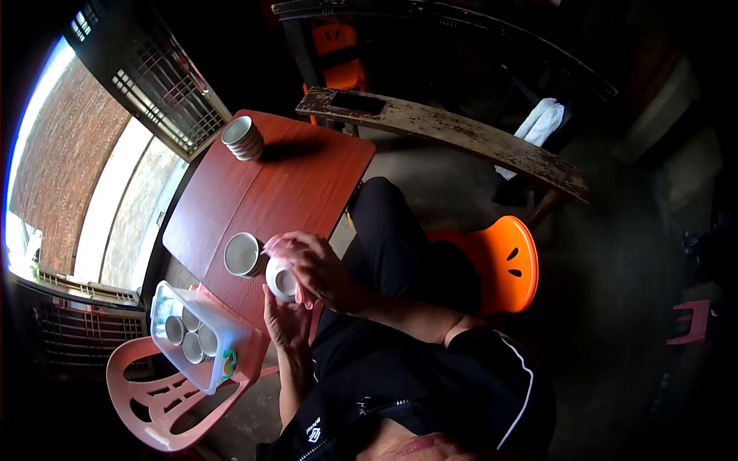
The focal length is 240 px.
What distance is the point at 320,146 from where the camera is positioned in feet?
2.086

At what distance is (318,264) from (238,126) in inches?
19.62

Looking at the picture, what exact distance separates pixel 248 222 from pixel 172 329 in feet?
1.511

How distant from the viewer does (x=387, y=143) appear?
1.286m

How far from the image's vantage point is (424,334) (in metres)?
0.380

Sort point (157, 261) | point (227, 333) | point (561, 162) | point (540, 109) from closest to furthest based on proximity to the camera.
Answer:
point (227, 333) → point (540, 109) → point (561, 162) → point (157, 261)

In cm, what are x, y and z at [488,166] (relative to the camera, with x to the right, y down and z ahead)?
(64.8, -34.0, 114.1)

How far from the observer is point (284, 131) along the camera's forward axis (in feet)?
2.184

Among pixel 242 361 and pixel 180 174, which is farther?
pixel 180 174

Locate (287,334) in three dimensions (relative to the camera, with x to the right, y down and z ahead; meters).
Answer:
(-0.132, 0.170, 0.340)

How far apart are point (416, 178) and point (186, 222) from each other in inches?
43.01

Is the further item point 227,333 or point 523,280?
point 523,280

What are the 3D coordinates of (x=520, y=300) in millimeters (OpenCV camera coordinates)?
(421, 198, 538)

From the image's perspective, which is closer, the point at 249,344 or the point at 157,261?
the point at 249,344

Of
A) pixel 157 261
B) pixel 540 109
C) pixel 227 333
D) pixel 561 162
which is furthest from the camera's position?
pixel 157 261

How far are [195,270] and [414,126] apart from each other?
0.810 m

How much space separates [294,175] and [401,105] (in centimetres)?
41.5

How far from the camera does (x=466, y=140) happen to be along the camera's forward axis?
0.646 meters

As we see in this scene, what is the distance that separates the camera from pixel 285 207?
1.980 ft

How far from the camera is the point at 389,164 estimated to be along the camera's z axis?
125.8 cm

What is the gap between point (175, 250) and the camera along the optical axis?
59.5 cm

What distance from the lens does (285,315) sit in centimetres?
35.1

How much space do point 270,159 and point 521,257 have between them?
785mm
